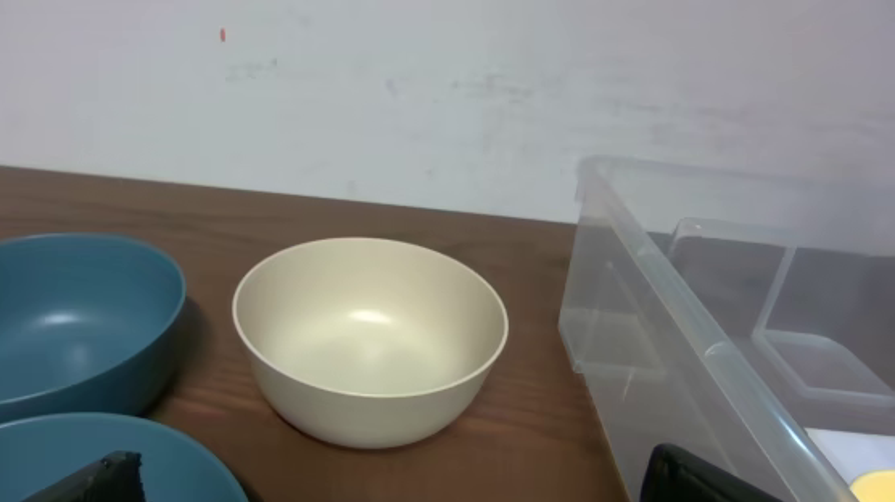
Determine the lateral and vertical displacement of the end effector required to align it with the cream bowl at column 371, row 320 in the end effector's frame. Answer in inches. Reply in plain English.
To line the gripper up with the cream bowl at column 371, row 320 in its own frame, it should move 0.4 inches to the left and 4.7 inches down.
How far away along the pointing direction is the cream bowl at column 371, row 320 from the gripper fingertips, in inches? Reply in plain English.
Along the gripper's pointing direction, the cream bowl at column 371, row 320 lies ahead of the fingertips by 10.6 inches.
